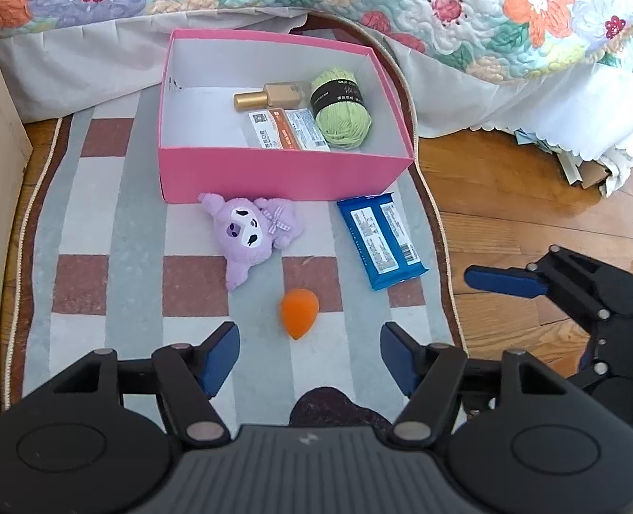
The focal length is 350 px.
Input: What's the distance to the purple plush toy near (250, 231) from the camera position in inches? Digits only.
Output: 14.6
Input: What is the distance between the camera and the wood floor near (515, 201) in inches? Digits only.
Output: 24.7
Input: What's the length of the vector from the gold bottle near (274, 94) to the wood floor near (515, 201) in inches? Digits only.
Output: 20.0
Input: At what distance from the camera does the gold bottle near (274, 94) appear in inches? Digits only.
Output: 18.1
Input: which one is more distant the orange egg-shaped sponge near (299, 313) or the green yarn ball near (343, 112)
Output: green yarn ball
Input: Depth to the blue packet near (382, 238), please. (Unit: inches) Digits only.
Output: 17.6
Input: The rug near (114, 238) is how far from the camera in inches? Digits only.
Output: 13.9
